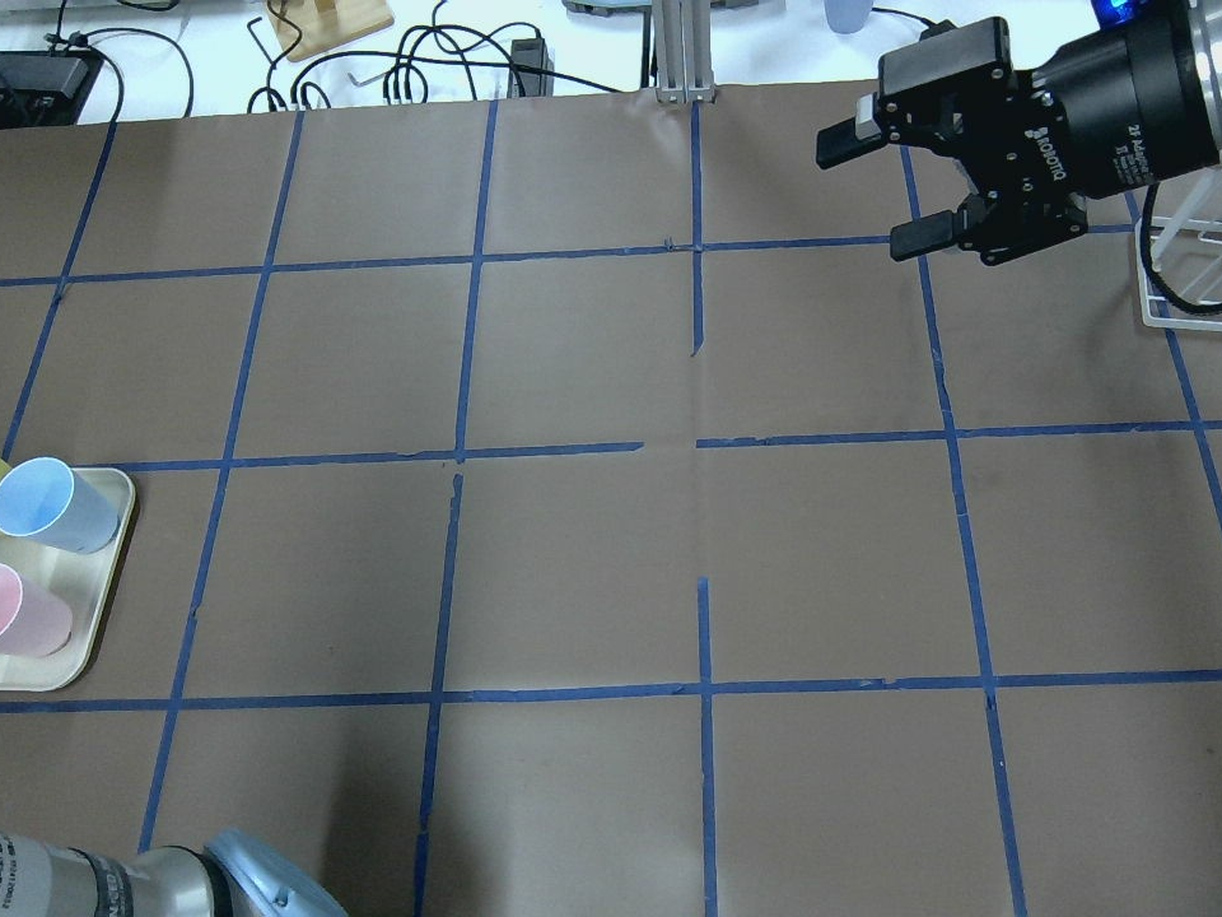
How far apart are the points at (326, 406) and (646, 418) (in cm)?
33.6
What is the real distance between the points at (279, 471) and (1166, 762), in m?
0.860
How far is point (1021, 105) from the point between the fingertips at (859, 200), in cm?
10.7
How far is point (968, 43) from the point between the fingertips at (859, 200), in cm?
11.6
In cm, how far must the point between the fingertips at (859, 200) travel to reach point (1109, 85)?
14.2
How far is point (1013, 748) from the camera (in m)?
0.750
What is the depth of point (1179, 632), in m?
0.782
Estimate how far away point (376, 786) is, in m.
0.768
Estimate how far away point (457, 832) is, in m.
0.748
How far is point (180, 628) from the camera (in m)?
0.835
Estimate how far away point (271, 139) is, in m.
1.088
